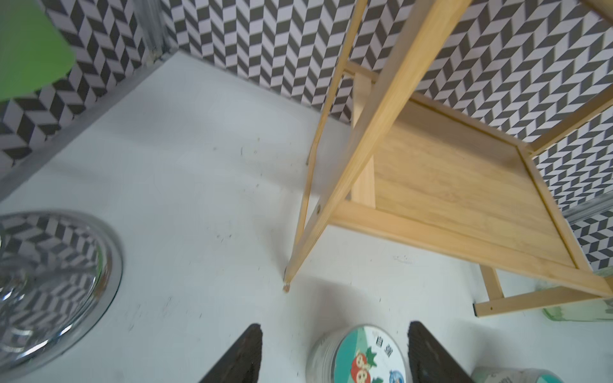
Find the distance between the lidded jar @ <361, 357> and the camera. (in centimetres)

20.2cm

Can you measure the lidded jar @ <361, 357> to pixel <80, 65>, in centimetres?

54.2cm

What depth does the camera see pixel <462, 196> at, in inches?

9.1in

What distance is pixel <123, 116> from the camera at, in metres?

0.339m

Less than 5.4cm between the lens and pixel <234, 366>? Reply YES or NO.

NO

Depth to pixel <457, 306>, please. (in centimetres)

37.0cm

